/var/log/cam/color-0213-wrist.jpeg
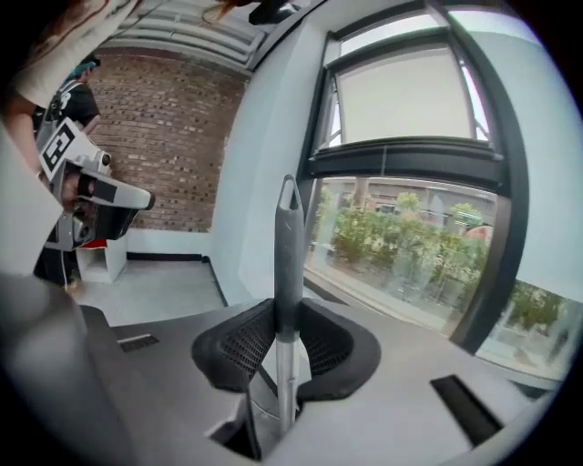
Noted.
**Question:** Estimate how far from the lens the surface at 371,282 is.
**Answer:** Maybe 520 mm.

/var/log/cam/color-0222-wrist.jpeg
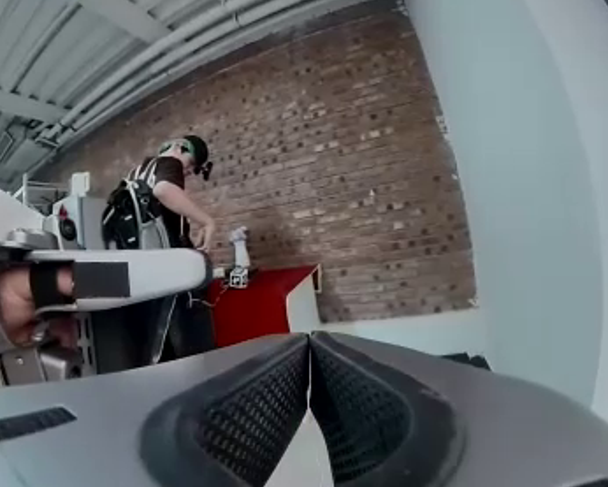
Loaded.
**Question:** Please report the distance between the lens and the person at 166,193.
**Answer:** Its depth is about 950 mm.

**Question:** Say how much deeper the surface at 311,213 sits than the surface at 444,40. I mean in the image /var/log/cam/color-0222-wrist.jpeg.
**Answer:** The gap is 767 mm.

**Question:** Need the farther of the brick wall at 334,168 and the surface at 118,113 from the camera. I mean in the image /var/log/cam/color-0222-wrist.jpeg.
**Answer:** It's the surface at 118,113.

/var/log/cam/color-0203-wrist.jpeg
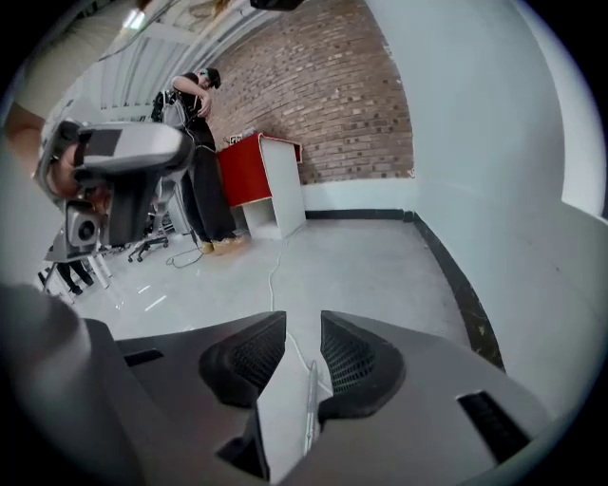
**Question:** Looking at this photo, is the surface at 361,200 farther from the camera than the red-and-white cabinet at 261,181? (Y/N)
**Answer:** Y

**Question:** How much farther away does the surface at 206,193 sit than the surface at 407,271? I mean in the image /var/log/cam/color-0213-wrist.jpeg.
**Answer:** My estimate is 987 mm.

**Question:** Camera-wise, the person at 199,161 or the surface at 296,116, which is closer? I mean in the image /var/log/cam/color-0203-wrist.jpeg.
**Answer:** That's the person at 199,161.

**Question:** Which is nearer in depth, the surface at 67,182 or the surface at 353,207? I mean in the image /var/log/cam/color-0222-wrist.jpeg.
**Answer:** That would be the surface at 353,207.

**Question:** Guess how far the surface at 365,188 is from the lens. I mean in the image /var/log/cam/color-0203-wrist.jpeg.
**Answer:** The camera is 1108 mm from the surface at 365,188.

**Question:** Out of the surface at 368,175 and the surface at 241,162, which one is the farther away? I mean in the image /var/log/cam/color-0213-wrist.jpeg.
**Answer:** The surface at 241,162 lies farther out.

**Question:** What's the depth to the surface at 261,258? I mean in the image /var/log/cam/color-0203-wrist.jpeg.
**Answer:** It's roughly 817 mm from the lens.

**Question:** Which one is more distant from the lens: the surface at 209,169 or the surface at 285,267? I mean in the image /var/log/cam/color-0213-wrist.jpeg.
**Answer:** The surface at 209,169 is deeper.

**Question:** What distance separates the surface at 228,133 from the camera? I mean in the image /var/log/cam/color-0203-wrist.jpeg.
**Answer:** I'd say 1416 mm.

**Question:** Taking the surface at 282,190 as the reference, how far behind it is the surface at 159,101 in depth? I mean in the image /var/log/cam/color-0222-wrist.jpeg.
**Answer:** Just about 313 mm.

